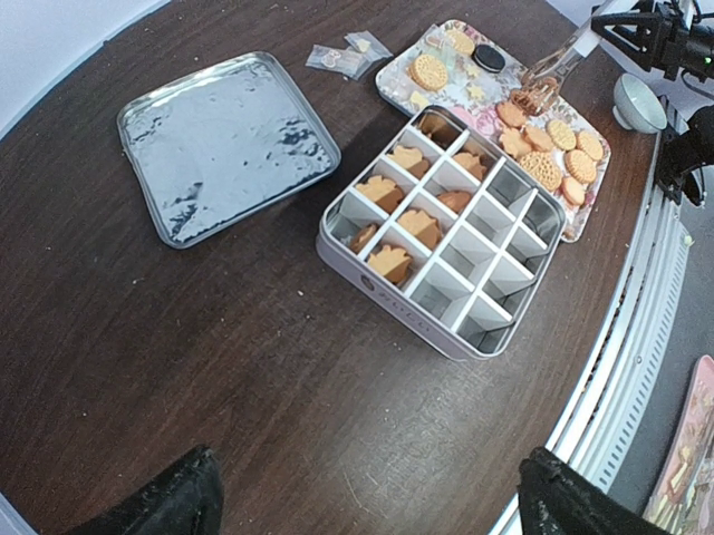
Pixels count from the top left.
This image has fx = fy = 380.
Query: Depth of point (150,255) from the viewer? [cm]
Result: 30.0 cm
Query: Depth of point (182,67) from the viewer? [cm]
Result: 35.0 cm
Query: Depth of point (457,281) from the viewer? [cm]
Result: 30.1 cm
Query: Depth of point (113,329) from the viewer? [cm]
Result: 27.8 cm
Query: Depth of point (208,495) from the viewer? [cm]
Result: 8.4 cm
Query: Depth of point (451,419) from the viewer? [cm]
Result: 32.3 cm
